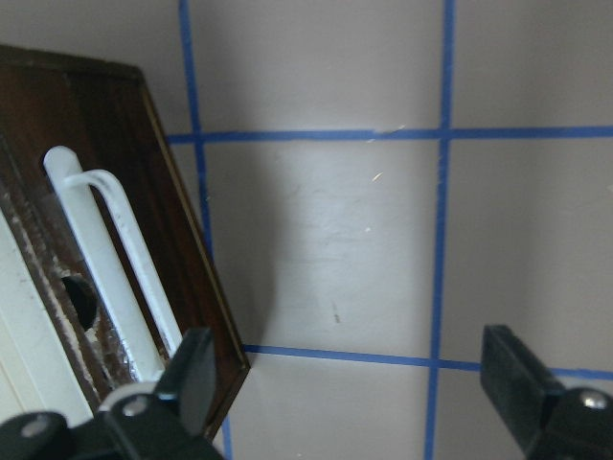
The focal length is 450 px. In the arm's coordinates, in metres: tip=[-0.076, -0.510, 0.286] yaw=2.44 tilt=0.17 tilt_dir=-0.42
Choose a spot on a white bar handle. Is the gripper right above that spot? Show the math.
White bar handle: at (71, 182)
Where the gripper would land: (379, 195)
Gap right in the image ≈ -0.196 m
Gap up in the image ≈ 0.036 m
Image right, in the arm's axes = (cos(yaw), sin(yaw)) = (cos(2.44), sin(2.44)) = (-0.764, 0.645)
Image up, in the arm's axes = (-sin(yaw), cos(yaw)) = (-0.645, -0.764)
Move = gap right × image right + gap up × image up = -0.196 × (-0.764, 0.645) + 0.036 × (-0.645, -0.764) = (0.127, -0.154) m
New position = tip + move = (-0.076, -0.510) + (0.127, -0.154) = (0.051, -0.664) m
Distance to move = √(0.127² + (-0.154)²) = 0.200 m
Lined up (within 0.02 m)? 0.200 ≥ 0.02, so no
